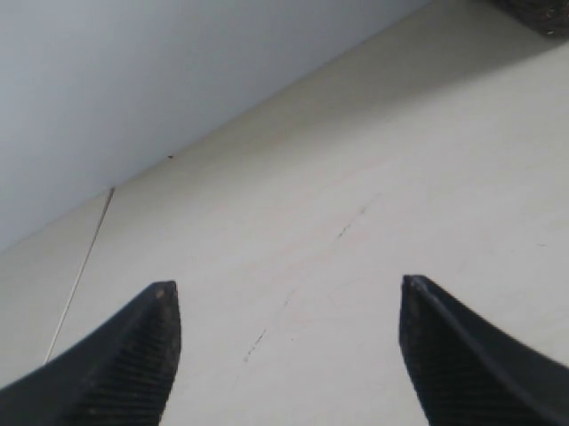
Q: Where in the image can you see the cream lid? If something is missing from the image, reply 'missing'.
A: missing
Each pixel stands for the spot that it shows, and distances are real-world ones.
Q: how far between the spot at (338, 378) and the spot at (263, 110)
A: 44.6 centimeters
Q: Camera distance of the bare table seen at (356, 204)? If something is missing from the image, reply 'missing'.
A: 39.2 centimeters
